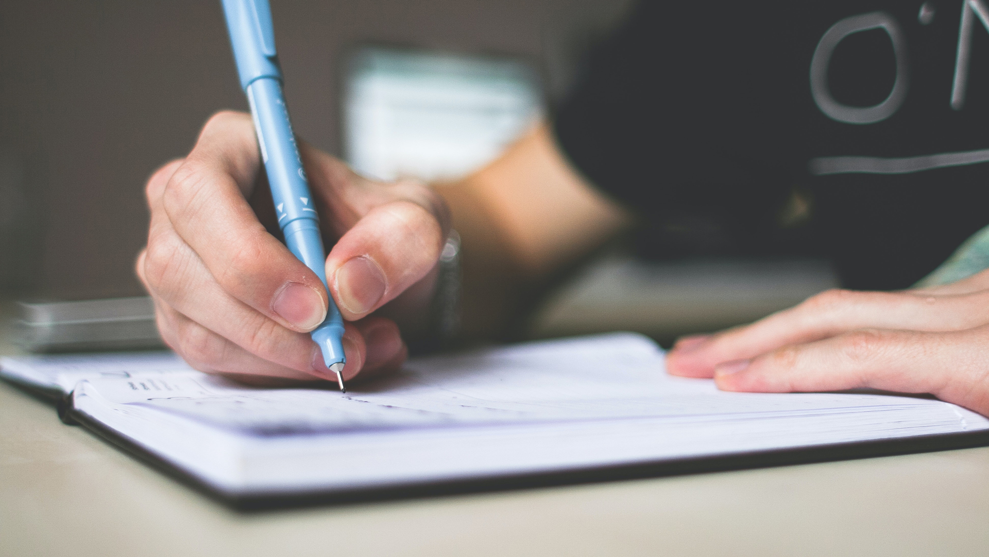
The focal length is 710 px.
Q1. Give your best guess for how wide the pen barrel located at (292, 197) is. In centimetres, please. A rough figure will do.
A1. Around 1 centimetre across.

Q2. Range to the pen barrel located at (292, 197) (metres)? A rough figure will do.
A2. 0.19 metres from the camera.

